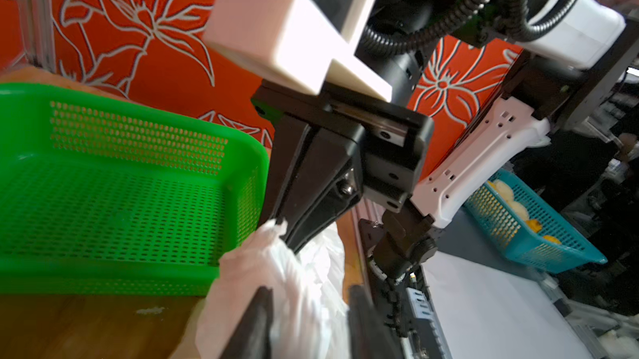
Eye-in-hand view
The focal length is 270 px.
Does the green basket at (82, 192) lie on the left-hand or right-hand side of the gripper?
left
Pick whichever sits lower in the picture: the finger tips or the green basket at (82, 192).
the finger tips
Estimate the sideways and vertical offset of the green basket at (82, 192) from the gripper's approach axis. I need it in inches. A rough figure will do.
left 13 inches; down 5 inches
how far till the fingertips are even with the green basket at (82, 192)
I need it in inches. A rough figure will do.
approximately 10 inches
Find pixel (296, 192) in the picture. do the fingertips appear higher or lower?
lower
